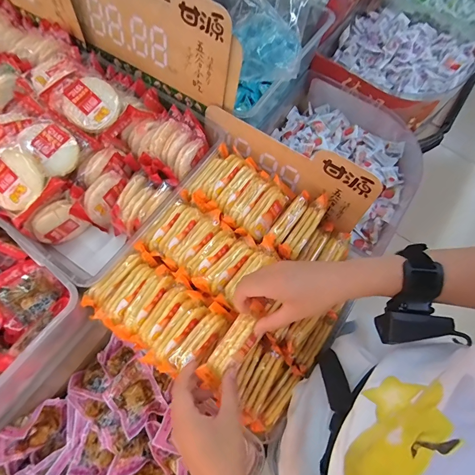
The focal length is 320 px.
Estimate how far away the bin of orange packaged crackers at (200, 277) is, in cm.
43.9
